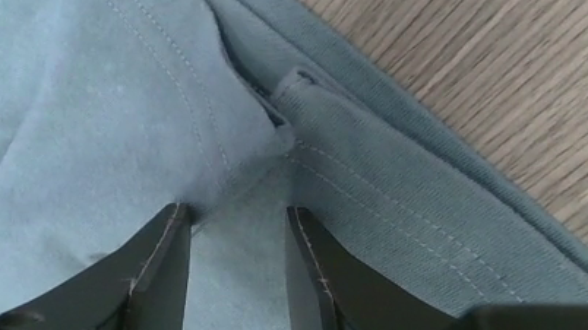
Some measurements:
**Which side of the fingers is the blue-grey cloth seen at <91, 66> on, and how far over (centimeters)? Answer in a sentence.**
The TCP must translate sideways to align with the blue-grey cloth seen at <91, 66>, by 4.1 centimeters to the left.

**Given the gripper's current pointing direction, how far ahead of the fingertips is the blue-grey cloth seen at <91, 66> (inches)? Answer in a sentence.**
The axial distance from the jaws to the blue-grey cloth seen at <91, 66> is 1.6 inches.

